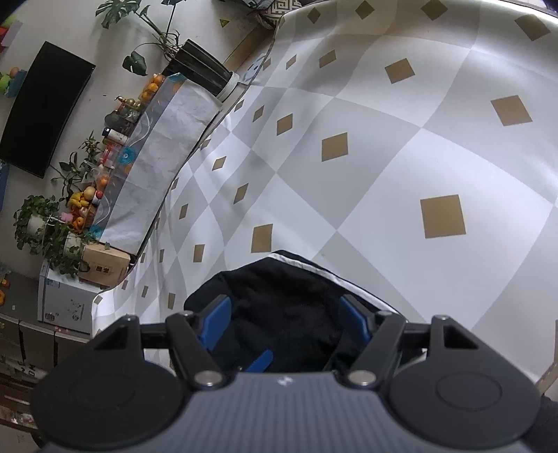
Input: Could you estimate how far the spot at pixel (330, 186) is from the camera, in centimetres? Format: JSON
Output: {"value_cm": 33.3}
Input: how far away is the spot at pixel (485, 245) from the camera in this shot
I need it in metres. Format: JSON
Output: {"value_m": 0.185}
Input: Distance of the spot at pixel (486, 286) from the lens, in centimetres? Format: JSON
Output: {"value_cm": 17.6}
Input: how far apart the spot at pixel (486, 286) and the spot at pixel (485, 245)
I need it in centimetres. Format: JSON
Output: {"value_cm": 3.8}
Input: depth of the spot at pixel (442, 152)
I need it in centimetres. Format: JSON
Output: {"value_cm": 23.9}
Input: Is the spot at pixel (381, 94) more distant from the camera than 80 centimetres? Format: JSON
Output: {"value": false}
